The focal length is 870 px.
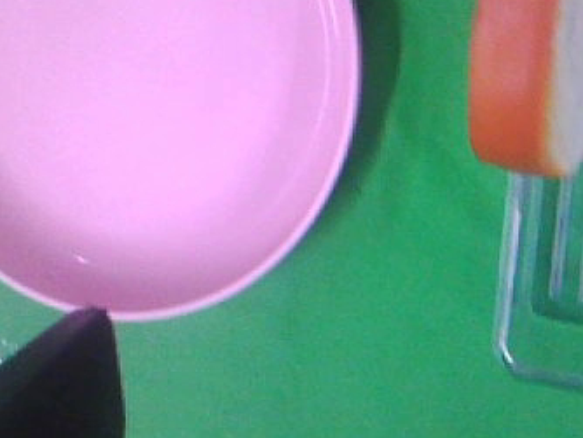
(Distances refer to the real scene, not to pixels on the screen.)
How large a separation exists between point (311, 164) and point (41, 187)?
0.429 ft

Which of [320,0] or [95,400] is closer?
[95,400]

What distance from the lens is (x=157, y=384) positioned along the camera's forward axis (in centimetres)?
40.6

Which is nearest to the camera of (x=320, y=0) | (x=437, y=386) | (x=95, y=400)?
(x=95, y=400)

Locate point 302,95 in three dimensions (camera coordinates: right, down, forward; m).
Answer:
(0.004, -0.049, 0.347)

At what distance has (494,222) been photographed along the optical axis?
0.34 m

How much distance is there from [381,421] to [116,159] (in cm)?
15.9

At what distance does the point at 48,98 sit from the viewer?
1.296 feet

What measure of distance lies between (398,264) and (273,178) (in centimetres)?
6.3

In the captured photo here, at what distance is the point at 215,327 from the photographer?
1.288 feet

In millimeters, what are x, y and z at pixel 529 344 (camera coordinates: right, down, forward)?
(95, 50, 348)

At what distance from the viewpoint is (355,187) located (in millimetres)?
362

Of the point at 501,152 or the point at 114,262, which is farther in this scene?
the point at 114,262

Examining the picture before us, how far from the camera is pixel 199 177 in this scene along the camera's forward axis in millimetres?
378

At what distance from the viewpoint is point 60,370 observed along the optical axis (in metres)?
0.11

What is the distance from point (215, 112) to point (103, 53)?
57 mm

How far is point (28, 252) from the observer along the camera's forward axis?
0.39 m

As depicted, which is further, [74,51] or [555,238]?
[74,51]

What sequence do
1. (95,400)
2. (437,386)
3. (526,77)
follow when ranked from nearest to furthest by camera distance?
(95,400)
(526,77)
(437,386)

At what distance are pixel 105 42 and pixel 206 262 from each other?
0.342 ft

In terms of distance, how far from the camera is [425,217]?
354mm

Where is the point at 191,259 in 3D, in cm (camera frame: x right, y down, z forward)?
(-4.1, 1.6, 37.4)

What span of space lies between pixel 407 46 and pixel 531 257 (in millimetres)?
98
